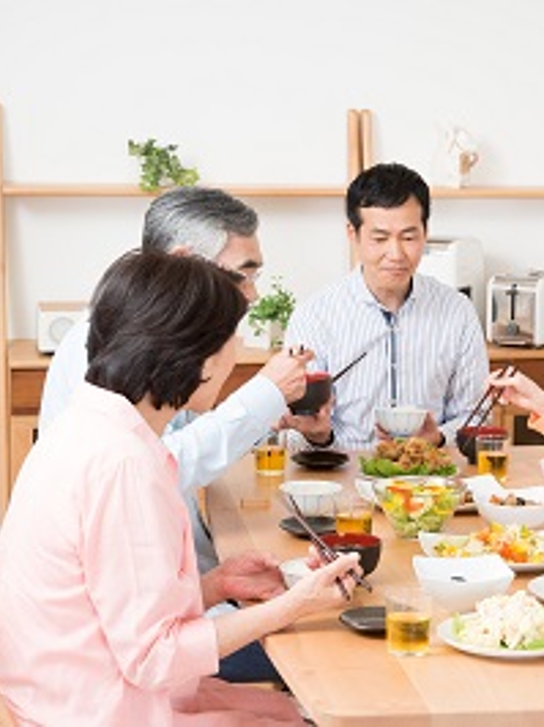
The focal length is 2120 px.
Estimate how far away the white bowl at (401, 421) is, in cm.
479.0
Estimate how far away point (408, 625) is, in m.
3.151
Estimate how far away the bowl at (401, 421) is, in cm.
479.0
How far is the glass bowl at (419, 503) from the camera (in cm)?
392.5
